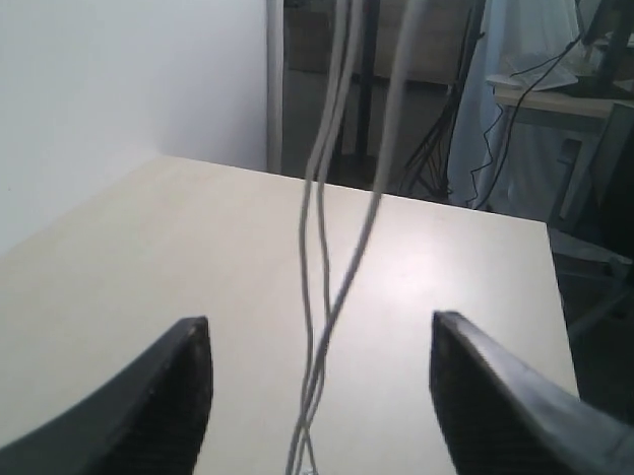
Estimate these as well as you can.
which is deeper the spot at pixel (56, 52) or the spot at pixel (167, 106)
spot at pixel (167, 106)
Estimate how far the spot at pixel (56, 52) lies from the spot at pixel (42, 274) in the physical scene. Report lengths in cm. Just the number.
28.6
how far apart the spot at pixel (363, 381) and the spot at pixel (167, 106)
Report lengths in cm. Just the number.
64.6
